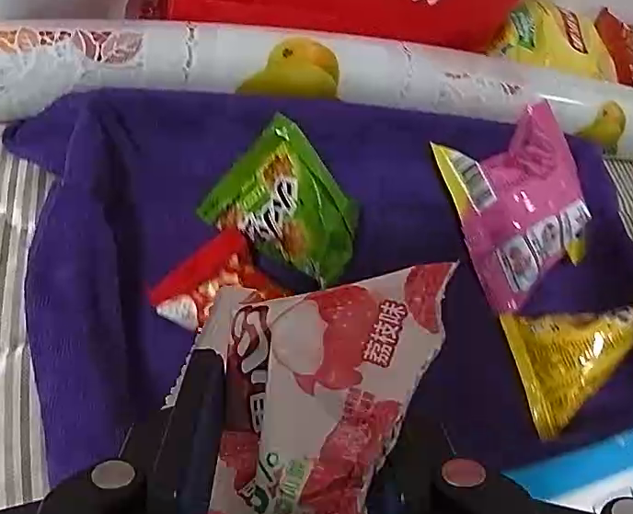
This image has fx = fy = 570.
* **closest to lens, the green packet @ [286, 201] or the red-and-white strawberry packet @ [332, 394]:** the red-and-white strawberry packet
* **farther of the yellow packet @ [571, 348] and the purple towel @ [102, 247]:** the yellow packet
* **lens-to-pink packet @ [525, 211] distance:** 11.6 inches
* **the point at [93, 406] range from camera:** 7.1 inches
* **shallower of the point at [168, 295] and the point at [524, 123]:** the point at [168, 295]
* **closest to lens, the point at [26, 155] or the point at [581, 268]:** the point at [26, 155]
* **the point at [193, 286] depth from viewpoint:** 9.3 inches
